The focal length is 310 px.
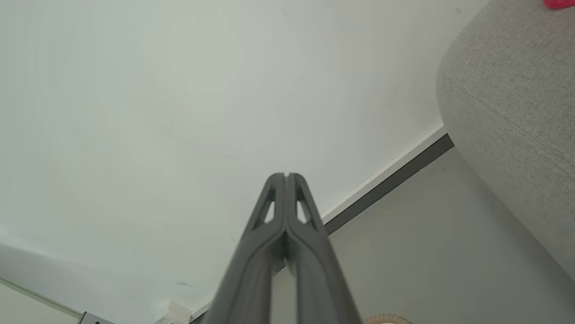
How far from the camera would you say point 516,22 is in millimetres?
280

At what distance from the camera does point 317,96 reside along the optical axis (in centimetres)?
63.0

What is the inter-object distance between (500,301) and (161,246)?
76.8 centimetres

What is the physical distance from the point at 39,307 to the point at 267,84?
78.9cm

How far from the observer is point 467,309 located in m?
0.490

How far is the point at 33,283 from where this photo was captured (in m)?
0.939

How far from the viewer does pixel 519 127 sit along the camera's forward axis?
245mm

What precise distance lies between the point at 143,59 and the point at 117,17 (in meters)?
0.085

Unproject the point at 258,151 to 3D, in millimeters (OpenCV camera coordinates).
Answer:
(-67, -25, 699)

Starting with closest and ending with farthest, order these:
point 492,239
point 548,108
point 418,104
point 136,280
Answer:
point 548,108, point 492,239, point 418,104, point 136,280

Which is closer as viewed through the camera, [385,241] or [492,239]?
[492,239]

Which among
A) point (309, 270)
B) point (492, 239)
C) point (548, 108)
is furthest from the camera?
point (492, 239)

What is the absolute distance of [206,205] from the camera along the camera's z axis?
0.782 meters

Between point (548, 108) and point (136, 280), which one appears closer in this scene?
point (548, 108)

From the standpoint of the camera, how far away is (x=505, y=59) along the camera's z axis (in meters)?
0.275

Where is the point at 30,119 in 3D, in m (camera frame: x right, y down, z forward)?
(-0.555, -0.090, 0.646)

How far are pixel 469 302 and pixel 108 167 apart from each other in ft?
2.512

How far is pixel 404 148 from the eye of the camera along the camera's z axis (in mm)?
706

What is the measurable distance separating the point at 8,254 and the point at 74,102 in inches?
22.76

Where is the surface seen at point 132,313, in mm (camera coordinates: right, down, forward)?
(-501, 489, 1024)

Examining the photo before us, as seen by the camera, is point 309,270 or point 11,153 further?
point 11,153

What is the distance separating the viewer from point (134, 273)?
917 mm

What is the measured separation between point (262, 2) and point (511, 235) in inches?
22.60
